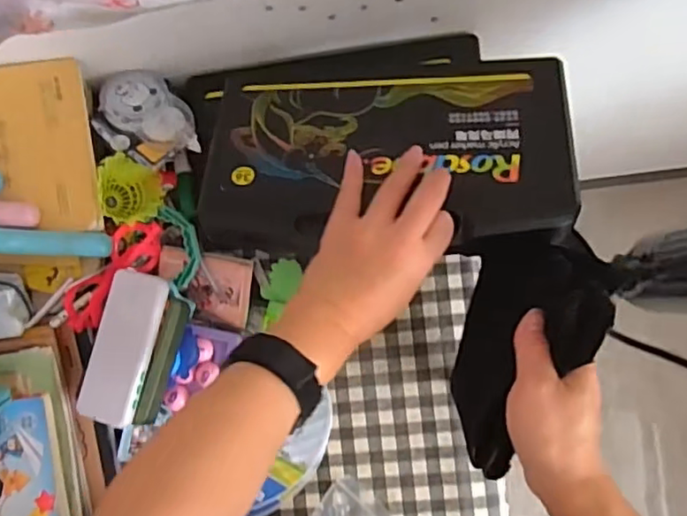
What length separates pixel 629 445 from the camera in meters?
1.224

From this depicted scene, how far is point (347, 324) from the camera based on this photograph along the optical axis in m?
0.384

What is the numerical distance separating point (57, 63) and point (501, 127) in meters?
0.367

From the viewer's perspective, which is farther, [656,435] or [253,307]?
[656,435]

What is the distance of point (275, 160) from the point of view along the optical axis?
0.454 m

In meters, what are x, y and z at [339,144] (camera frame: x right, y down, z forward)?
(-0.006, -0.082, 0.460)

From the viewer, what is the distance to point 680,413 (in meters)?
1.205

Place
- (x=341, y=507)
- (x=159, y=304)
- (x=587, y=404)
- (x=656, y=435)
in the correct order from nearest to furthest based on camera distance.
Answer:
(x=587, y=404) → (x=159, y=304) → (x=341, y=507) → (x=656, y=435)

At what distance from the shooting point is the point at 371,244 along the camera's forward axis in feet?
1.245

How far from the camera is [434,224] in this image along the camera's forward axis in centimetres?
39.6

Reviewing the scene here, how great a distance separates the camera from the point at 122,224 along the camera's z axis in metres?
0.511

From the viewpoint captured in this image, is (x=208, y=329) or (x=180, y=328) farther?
(x=208, y=329)

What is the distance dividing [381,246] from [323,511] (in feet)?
0.930

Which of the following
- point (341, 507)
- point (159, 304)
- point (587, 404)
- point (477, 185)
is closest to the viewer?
point (587, 404)

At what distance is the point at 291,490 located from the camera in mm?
534

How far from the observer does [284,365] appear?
335 mm

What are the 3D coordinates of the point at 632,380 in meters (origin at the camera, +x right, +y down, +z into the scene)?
(0.556, 0.246, 1.226)

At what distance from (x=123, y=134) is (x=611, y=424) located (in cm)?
111.8

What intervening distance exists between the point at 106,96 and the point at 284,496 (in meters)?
0.398

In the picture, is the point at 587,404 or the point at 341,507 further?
the point at 341,507

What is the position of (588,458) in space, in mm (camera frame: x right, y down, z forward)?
(140, 118, 355)

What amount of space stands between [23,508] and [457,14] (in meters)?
0.547

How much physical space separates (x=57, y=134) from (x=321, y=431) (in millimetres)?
351
